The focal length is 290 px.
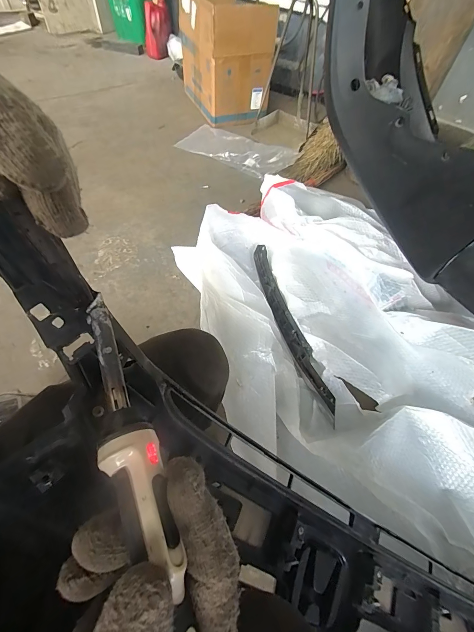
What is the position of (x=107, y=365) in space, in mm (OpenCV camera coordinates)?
(-80, 30, 179)

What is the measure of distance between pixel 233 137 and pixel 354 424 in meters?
1.443

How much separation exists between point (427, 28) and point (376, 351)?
1.034 meters

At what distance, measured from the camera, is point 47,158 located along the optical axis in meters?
0.107

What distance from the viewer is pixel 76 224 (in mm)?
131

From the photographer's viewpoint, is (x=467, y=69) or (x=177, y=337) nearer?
(x=177, y=337)

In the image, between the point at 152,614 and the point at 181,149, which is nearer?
the point at 152,614

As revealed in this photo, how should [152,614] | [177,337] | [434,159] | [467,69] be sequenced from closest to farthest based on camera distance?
[152,614], [177,337], [434,159], [467,69]

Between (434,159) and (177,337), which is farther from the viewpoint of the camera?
(434,159)

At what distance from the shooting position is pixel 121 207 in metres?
1.160

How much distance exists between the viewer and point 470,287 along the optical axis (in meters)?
0.599

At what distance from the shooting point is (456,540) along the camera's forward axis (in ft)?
1.988

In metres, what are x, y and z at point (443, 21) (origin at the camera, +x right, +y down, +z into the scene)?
(0.634, -0.907, 0.887)

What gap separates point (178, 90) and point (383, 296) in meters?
1.890

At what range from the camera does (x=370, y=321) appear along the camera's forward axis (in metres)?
0.903

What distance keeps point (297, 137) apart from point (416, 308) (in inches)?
46.47

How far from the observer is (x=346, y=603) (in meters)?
0.430

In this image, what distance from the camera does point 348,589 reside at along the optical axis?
43.4 cm

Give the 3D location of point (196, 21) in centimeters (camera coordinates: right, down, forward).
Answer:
(-19.6, -142.8, 140.0)

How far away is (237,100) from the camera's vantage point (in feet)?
5.069

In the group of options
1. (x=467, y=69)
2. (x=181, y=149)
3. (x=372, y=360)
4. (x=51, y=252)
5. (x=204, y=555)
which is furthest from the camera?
(x=467, y=69)

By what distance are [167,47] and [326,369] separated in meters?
2.553

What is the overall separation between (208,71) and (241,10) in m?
0.268
